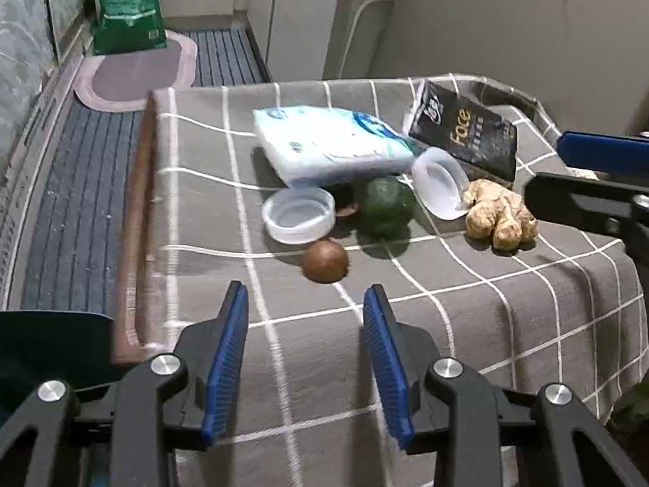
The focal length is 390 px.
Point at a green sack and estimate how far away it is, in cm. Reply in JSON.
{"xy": [130, 22], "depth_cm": 109.7}
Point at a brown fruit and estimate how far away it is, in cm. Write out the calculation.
Pixel: (325, 260)
Endpoints: (302, 261), (348, 261)
Size in pixels = 348 - 302 = 46 px
Physical size ~ 1.9 cm
Distance from the camera = focal length * physical size / size in pixels = 390 * 1.9 / 46 = 16.1 cm
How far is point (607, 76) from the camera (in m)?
0.22
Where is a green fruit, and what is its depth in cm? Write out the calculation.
Pixel: (387, 203)
Endpoints: (386, 177), (386, 237)
Size in pixels = 237 - 177 = 60 px
Physical size ~ 2.8 cm
Distance from the camera = focal length * physical size / size in pixels = 390 * 2.8 / 60 = 18.2 cm
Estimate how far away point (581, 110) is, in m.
0.25
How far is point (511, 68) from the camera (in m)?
0.32
